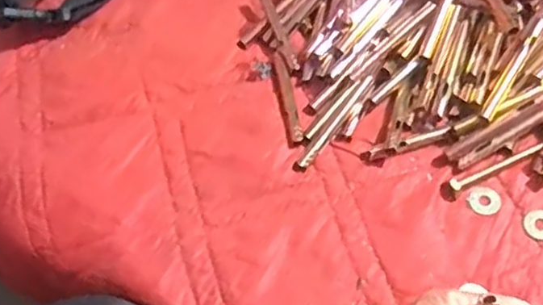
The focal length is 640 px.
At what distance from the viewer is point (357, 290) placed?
0.41 meters

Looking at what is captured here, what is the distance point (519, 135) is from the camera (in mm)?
449

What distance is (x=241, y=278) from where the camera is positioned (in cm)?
42.8

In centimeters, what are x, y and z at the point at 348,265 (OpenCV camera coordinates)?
(5.1, 7.6, 42.3)

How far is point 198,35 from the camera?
544 millimetres

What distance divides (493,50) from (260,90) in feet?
0.60

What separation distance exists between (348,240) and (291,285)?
4.9 centimetres

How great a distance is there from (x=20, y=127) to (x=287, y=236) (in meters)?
0.23

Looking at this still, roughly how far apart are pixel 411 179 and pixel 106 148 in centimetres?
23.0

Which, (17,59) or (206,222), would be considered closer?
(206,222)

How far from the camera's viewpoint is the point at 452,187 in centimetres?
43.9

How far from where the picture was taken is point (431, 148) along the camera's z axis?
1.521 feet

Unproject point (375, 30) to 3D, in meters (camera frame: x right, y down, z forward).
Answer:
(0.082, -0.096, 0.496)

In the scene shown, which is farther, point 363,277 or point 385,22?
point 385,22

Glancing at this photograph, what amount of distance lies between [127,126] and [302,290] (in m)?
0.19

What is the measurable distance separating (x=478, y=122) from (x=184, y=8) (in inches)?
10.75

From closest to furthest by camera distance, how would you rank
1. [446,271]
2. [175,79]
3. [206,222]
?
[446,271]
[206,222]
[175,79]

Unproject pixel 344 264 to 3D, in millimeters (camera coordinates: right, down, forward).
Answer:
(49, 75, 425)

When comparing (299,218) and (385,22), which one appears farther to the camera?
(385,22)

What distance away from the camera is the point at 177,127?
1.640 ft

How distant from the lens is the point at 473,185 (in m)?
0.44

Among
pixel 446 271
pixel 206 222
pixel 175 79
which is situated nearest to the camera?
pixel 446 271

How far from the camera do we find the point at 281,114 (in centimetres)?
48.9
